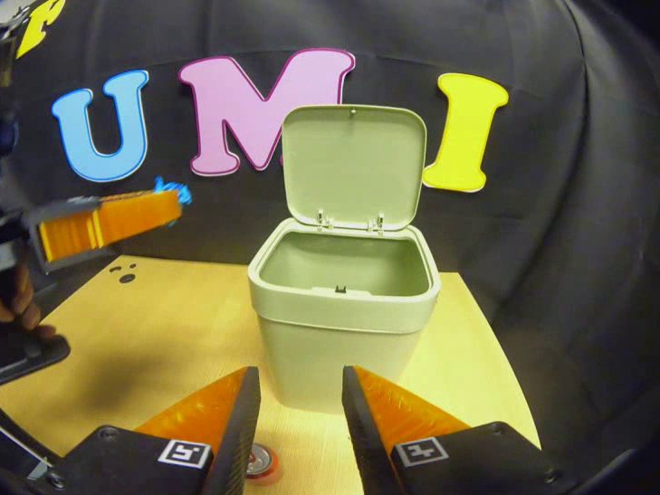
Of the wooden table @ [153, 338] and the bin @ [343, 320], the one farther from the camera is the wooden table.
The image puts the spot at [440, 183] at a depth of 0.574 meters.
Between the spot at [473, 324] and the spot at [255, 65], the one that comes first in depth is the spot at [255, 65].
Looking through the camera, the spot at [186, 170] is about 0.566 meters away.
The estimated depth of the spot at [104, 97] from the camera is 0.419 meters.
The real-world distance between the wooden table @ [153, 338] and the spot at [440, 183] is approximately 0.699 meters.
